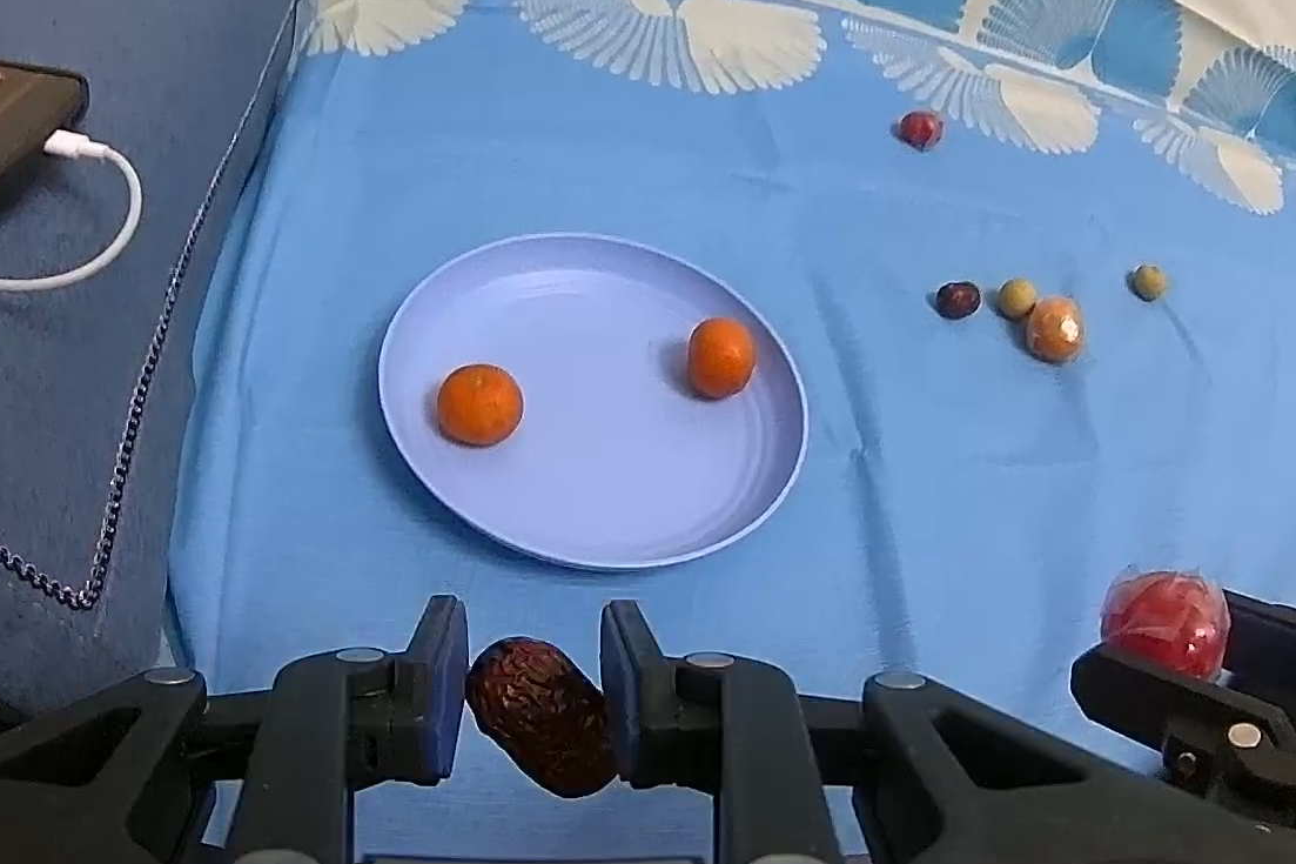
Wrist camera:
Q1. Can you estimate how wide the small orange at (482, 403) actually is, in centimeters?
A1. around 3.7 cm

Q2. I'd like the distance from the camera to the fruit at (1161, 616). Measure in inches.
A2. around 5.9 in

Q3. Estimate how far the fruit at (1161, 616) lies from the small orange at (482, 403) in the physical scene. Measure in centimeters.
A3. around 28.0 cm

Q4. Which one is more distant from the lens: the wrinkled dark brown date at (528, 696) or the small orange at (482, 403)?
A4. the small orange

